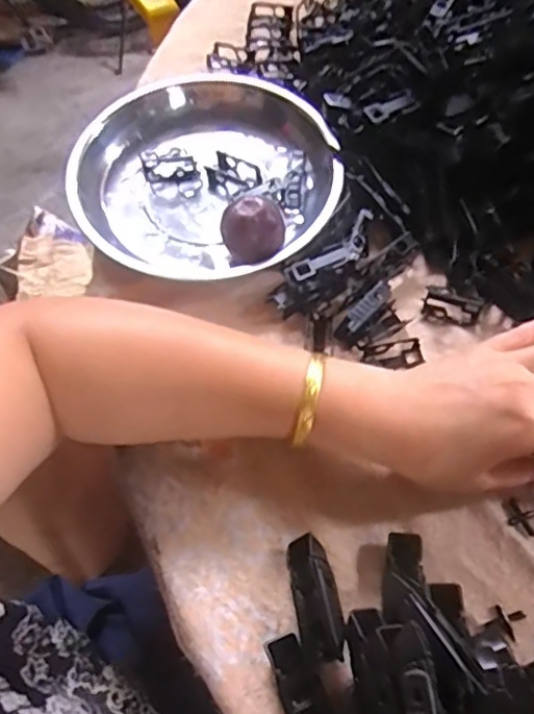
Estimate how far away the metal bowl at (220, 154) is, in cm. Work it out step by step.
Edge pixels: (64, 177), (344, 177)
Actual size ≈ 20.3 cm
Size in pixels = 344 - 64 = 280 px
Focal length ≈ 580 px
Distance from the camera = focal length * actual size / size in pixels = 580 * 20.3 / 280 = 42.0 cm
